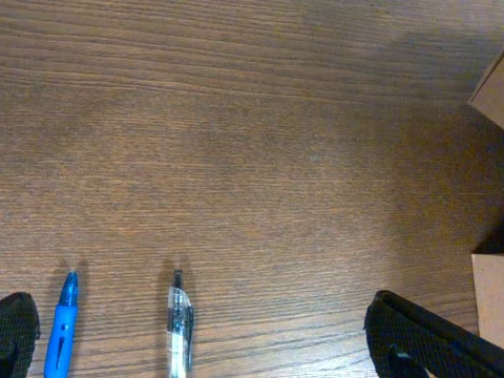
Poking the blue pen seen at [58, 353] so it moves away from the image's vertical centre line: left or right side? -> Right
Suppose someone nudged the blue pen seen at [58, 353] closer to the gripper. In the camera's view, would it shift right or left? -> Right
